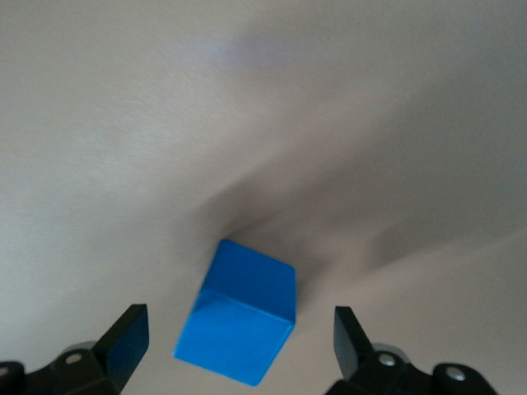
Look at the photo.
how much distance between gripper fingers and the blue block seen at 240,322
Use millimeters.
14 millimeters
